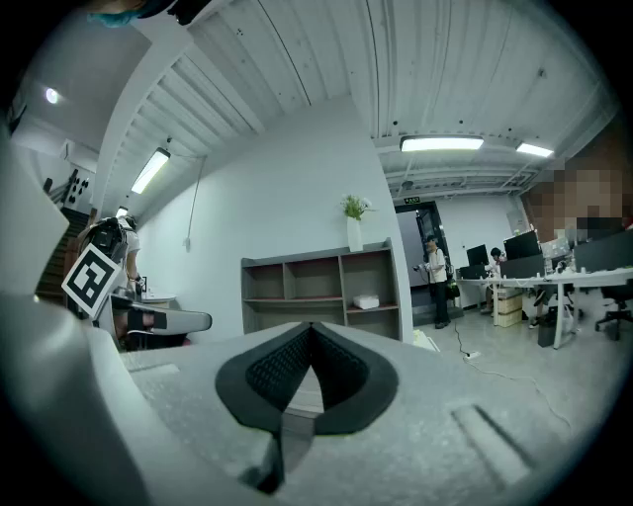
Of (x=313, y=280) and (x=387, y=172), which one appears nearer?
(x=313, y=280)

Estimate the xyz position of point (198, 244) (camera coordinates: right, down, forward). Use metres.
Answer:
(-1.168, -0.070, 1.288)

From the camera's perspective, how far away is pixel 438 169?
2.028 m

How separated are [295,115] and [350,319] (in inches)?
73.76

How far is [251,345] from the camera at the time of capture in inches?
2.56

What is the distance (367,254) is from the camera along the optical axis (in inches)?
29.26

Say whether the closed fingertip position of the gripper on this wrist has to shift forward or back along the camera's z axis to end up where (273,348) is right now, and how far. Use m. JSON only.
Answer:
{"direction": "back", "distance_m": 0.041}

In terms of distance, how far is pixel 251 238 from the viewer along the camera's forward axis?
1.068m

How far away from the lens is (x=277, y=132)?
122.1 centimetres

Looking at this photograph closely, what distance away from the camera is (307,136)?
1.093 metres

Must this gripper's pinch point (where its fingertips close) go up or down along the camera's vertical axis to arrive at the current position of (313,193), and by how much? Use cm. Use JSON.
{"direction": "up", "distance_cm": 44.9}

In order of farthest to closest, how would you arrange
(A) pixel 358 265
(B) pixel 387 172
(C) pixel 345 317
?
(B) pixel 387 172
(A) pixel 358 265
(C) pixel 345 317

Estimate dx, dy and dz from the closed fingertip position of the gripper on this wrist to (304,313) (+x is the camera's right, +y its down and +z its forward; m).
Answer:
(-0.052, 0.321, 0.749)

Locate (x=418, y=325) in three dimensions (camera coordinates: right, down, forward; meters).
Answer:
(2.144, 1.520, 2.503)

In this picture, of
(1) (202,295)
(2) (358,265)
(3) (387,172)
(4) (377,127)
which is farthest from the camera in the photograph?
(3) (387,172)

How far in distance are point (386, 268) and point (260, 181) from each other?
1147 millimetres

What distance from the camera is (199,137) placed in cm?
136.4

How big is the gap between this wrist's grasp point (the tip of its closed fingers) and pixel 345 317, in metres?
0.631

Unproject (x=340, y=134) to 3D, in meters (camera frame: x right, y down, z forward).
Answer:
(0.211, -0.925, 0.998)

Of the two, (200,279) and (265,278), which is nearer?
(265,278)

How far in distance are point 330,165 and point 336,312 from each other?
0.973m

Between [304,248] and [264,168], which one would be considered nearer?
[304,248]

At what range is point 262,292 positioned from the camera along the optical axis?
95.8cm

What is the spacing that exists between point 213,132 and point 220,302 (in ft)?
6.563

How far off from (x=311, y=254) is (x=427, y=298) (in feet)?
10.456

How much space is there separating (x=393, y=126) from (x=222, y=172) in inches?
84.58

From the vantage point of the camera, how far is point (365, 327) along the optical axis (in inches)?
29.13
